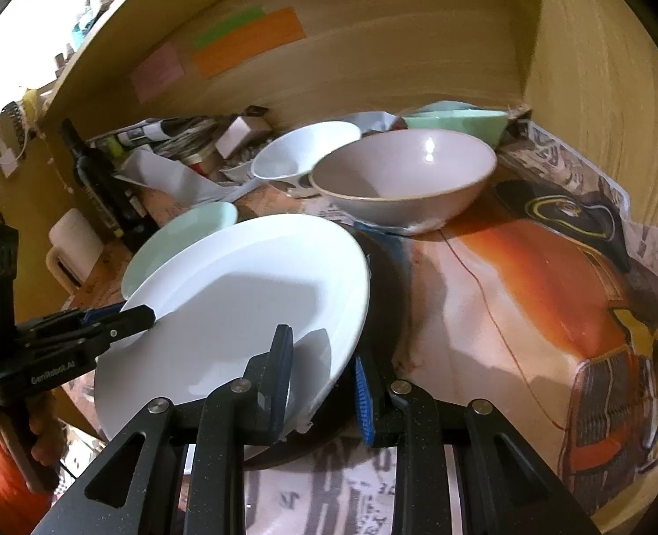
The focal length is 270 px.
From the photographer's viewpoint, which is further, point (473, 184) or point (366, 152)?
point (366, 152)

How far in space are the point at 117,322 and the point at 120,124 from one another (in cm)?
59.4

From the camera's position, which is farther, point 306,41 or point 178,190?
point 178,190

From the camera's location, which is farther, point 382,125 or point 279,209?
point 382,125

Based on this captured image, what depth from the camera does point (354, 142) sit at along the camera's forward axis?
0.874 ft

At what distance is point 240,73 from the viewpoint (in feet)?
1.188

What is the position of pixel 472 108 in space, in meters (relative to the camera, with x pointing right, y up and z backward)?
(0.217, 0.235, -0.312)

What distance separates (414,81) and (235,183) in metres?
0.326

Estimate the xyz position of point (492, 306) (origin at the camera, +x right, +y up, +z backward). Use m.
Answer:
(0.097, -0.023, -0.139)

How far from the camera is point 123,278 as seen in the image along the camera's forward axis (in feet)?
0.957

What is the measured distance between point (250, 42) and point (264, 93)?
3.93 inches

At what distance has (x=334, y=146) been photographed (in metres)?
0.348

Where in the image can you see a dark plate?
[385,286]

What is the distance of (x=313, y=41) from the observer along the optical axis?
307mm

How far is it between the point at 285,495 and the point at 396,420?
3.32 inches

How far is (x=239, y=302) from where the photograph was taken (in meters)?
0.180

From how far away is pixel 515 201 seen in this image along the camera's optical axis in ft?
0.668

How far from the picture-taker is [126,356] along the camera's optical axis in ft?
0.496
